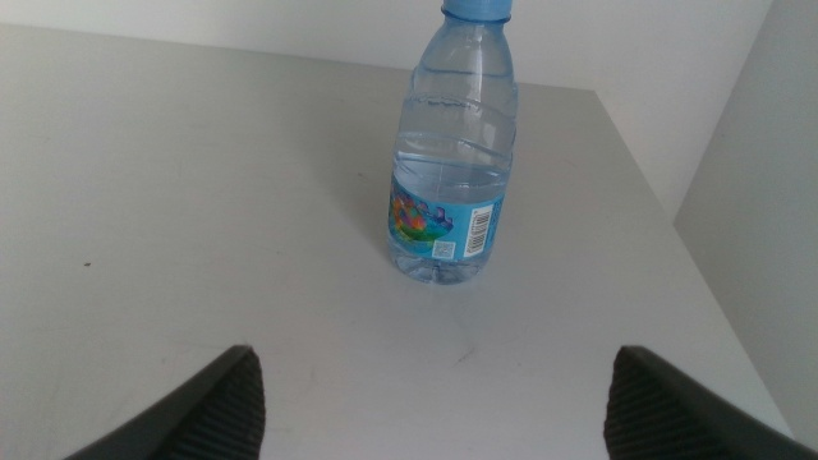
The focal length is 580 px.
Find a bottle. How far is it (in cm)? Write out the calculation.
Location: (458, 116)
Endpoints: (398, 132), (511, 146)
Apparent size = √((511 − 398)² + (146 − 132)²) = 114 px
Physical size ≈ 5.9 cm
Depth = focal length × physical size ÷ apparent size = 580 × 5.9 ÷ 114 = 30.0 cm
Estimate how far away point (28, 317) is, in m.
0.291
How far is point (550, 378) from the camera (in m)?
0.294
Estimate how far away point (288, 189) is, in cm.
40.9
